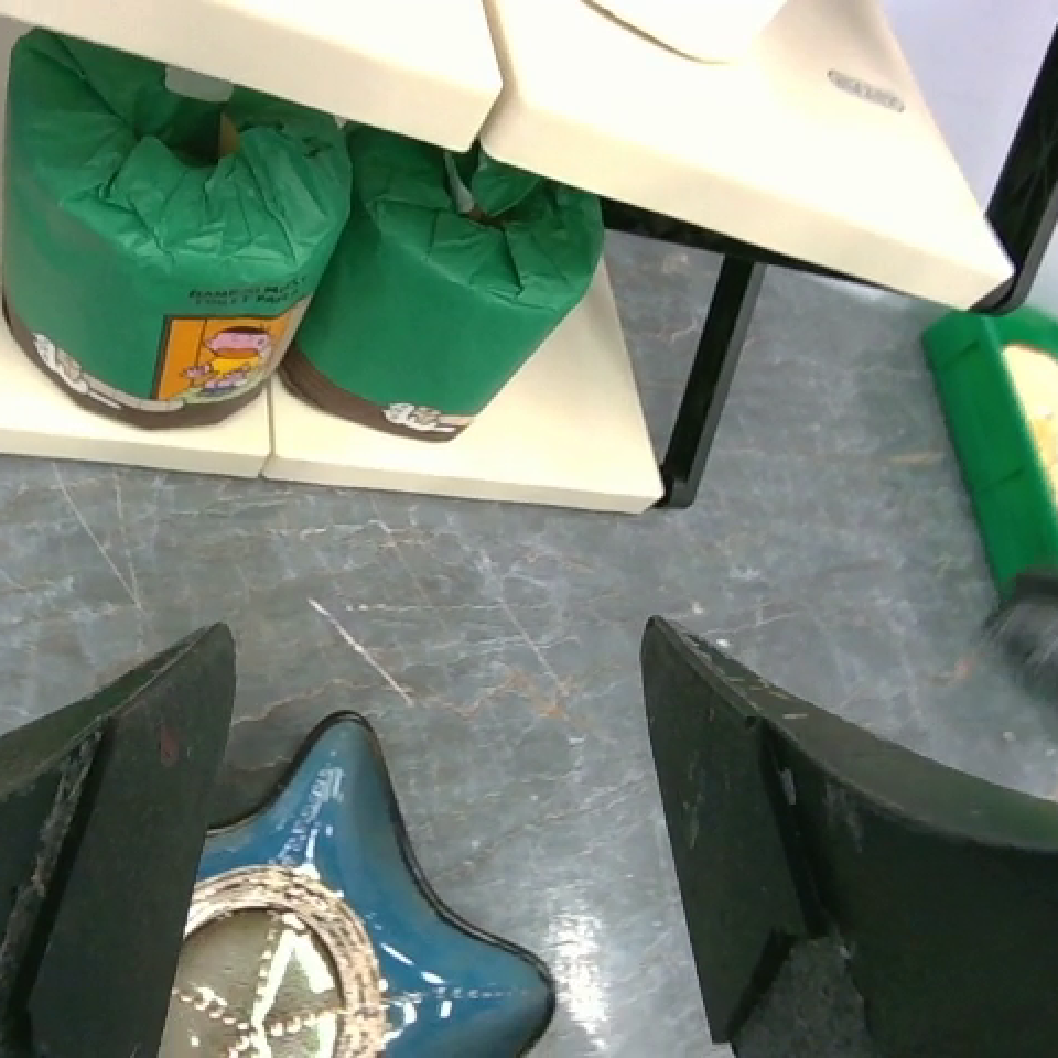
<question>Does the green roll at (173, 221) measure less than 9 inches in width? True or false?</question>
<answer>True</answer>
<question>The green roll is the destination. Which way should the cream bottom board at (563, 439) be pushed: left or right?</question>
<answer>Left</answer>
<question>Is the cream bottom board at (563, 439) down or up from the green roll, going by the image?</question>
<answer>Down</answer>
